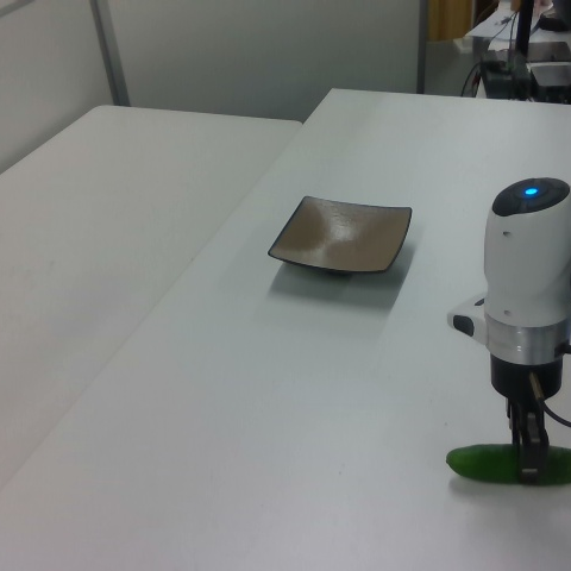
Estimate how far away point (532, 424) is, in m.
0.782
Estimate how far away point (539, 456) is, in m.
0.780
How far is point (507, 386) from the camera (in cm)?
77.9
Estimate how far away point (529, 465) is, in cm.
80.2
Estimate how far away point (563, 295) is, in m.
0.717
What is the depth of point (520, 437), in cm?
82.0
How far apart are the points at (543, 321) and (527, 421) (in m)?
0.130
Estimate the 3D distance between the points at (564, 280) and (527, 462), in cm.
22.5
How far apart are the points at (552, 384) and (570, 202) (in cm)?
20.5
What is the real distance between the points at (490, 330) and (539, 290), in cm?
7.8
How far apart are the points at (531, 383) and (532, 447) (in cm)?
6.9
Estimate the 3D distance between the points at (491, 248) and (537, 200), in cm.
6.3
